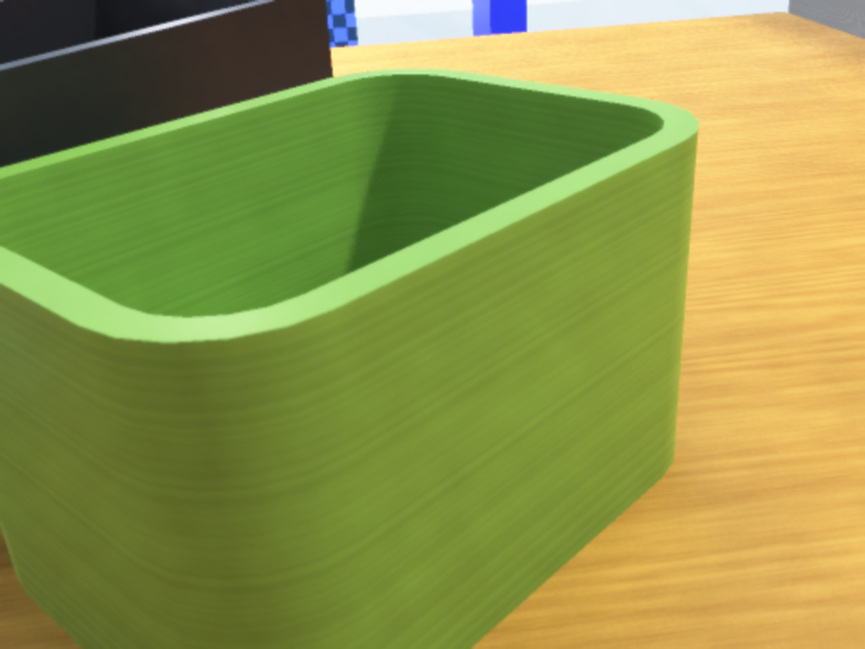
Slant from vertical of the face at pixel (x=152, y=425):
0 deg
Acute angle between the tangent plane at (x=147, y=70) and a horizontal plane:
90 deg
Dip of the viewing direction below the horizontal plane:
27 deg
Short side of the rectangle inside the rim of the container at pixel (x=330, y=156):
3.9 inches
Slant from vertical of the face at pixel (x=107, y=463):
0 deg
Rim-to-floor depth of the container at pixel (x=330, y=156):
3.2 inches
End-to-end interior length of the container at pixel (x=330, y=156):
5.5 inches
